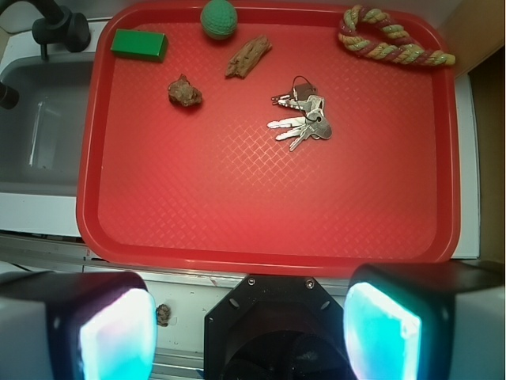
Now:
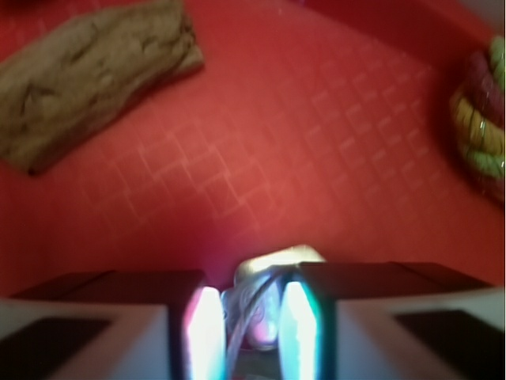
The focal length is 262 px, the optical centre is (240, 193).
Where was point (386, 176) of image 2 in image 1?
[325, 60]
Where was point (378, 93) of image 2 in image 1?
[319, 40]
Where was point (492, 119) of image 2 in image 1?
[347, 35]
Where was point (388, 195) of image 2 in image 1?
[327, 65]
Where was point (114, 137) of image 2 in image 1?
[257, 67]
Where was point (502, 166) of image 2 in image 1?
[357, 46]
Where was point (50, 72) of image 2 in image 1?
[246, 54]
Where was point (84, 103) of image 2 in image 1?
[253, 59]
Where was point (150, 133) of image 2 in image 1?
[264, 64]
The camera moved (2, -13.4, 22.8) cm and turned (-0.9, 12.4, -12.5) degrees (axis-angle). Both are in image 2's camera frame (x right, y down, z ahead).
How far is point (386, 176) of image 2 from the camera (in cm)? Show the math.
In image 1: (325, 60)
Lens distortion: small
Without the rotation = (325, 60) rotated by (0.9, -12.4, 12.5) degrees = (292, 77)
Shift in y = 77 - 176 = -99 px
Pixels from centre = 77 - 193 = -116 px
Depth = (focal length * move down - pixels from centre * move ahead) / shift = (262 * (-13.4) - (-116) * 22.8) / (-99) = (-3510.8 - (-2644.8)) / (-99) = -866 / (-99) = 8.7 cm
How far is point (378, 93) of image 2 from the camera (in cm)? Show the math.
In image 1: (319, 40)
Lens distortion: too large to triangulate
Depth by eye: about 8.1 cm
